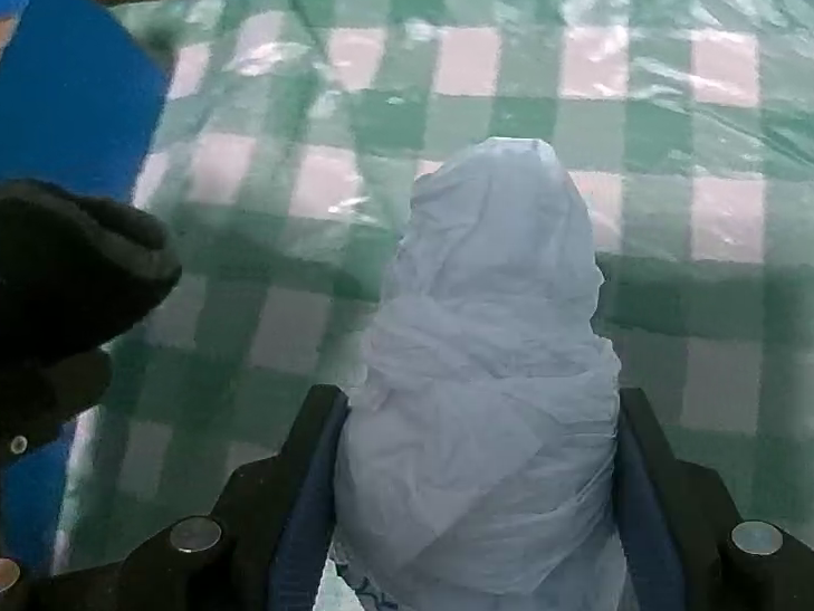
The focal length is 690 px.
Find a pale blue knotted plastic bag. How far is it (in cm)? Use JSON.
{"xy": [491, 393], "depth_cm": 9.7}
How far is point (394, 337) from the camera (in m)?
0.105
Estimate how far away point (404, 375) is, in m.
0.102
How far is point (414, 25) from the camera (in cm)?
32.3
